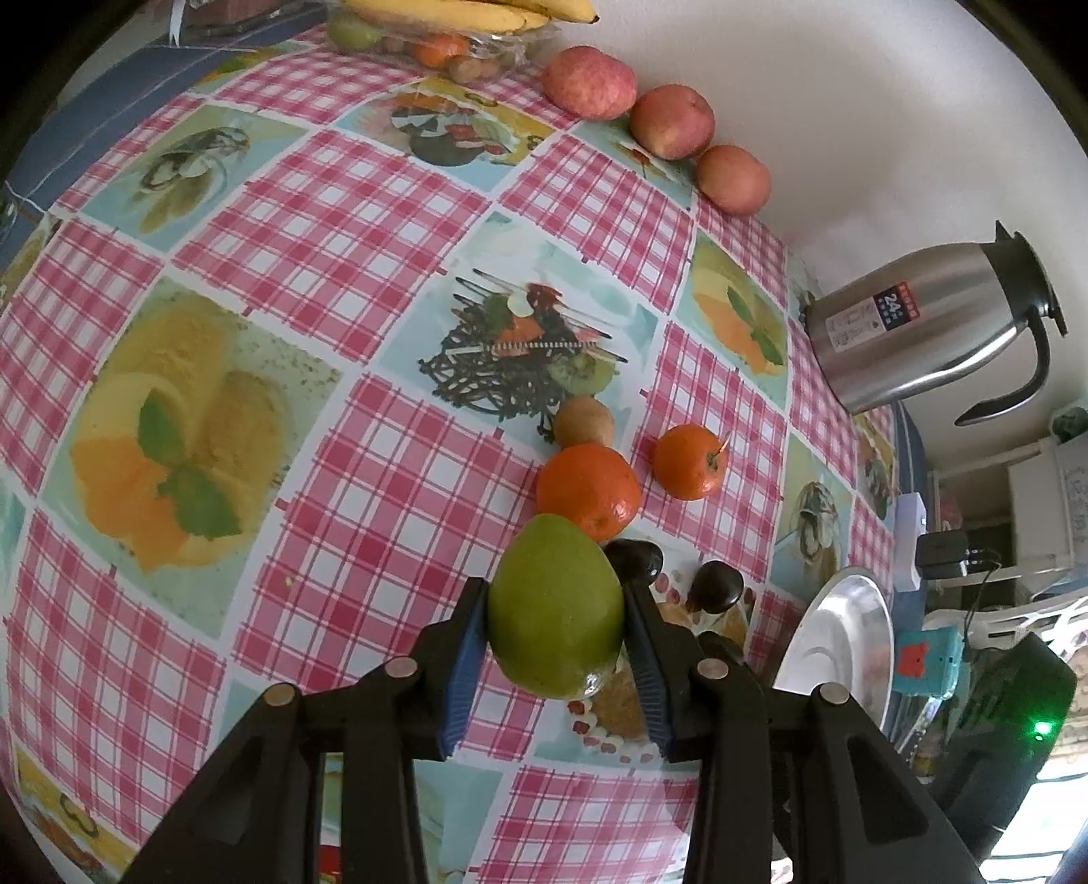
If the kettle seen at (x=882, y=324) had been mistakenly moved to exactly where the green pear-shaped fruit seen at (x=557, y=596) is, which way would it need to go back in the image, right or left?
right
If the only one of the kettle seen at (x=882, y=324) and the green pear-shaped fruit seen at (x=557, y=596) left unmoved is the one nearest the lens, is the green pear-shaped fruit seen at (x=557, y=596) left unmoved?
yes
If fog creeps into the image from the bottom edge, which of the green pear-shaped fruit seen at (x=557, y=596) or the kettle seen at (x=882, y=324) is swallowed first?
the green pear-shaped fruit
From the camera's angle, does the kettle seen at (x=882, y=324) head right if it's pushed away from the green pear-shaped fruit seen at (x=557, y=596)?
yes
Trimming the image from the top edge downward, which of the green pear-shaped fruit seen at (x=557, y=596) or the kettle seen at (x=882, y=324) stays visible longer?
the green pear-shaped fruit
